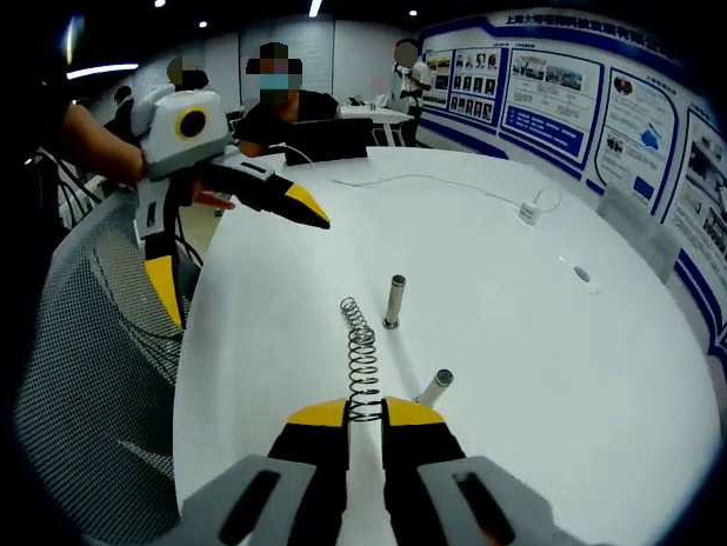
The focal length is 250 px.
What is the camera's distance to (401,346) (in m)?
0.219

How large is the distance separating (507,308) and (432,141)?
14.324ft

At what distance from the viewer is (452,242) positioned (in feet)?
1.139

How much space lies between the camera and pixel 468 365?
203mm

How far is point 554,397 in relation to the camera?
168 millimetres

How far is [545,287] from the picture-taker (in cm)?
28.5

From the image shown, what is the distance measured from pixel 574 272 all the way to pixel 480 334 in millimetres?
275

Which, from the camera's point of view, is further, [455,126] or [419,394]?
[455,126]

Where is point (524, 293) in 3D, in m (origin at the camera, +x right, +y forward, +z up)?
(0.210, 0.275, -0.025)

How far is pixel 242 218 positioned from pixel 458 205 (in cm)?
40.0

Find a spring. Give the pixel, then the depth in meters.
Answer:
[364, 375], 0.195 meters

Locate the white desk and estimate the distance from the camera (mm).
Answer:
(540, 380), 184 mm

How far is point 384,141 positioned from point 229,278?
2.367m

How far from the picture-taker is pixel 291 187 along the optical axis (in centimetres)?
19.9

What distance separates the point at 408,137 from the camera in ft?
7.638

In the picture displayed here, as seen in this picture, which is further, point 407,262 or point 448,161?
point 448,161

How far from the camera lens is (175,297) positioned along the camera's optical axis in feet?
0.381

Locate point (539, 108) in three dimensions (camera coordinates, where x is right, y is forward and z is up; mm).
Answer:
(1694, 1548, 1633)

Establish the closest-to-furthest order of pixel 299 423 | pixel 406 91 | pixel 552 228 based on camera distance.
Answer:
pixel 299 423
pixel 552 228
pixel 406 91
